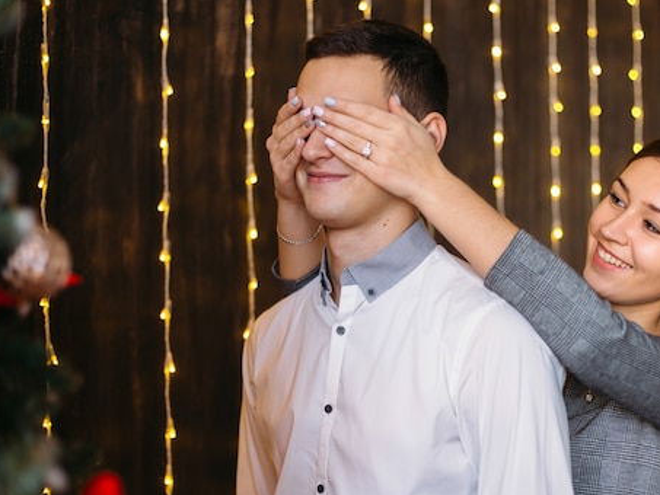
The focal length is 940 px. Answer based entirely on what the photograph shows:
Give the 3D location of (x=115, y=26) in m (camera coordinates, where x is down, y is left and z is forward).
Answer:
(-0.68, 0.66, 2.96)

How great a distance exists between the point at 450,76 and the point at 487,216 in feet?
5.86

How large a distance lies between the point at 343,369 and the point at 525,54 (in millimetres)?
2044

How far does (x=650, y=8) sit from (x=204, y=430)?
7.15 feet

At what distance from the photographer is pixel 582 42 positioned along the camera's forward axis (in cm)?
331

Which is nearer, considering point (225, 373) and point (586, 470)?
point (586, 470)

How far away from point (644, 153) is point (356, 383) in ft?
2.59

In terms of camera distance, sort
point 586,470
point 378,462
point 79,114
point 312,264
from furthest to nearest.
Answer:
point 79,114
point 312,264
point 586,470
point 378,462

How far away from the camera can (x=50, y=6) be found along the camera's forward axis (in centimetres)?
296

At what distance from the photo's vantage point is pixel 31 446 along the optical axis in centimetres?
57

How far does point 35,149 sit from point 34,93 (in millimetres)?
173

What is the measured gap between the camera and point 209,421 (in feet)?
9.70

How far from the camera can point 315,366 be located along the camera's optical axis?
61.1 inches

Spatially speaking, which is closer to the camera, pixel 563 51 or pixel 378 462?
pixel 378 462

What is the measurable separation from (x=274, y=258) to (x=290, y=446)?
1516 millimetres

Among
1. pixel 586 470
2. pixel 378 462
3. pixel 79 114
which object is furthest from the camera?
pixel 79 114

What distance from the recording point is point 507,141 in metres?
3.21

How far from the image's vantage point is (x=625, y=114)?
132 inches

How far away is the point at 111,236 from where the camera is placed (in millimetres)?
2951

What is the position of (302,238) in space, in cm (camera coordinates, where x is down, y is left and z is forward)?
(-2, 6, 193)

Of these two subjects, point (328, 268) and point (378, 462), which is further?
point (328, 268)

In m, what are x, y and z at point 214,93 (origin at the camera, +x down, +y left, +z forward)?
(-0.49, 0.36, 3.00)

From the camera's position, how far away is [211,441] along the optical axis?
2956 millimetres
